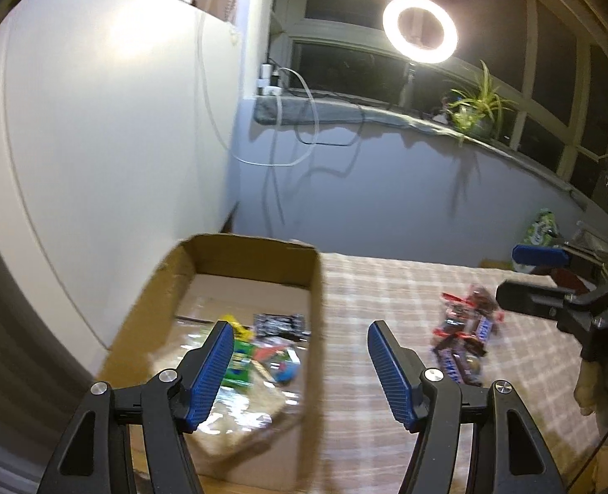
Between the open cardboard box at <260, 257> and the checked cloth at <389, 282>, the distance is 185 mm.
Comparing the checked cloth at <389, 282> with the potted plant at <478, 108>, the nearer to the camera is the checked cloth.
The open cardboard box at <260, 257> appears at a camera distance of 310 mm.
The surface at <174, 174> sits 361 mm from the camera.
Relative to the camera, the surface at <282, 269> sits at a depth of 315 mm.
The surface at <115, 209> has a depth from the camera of 228 mm.
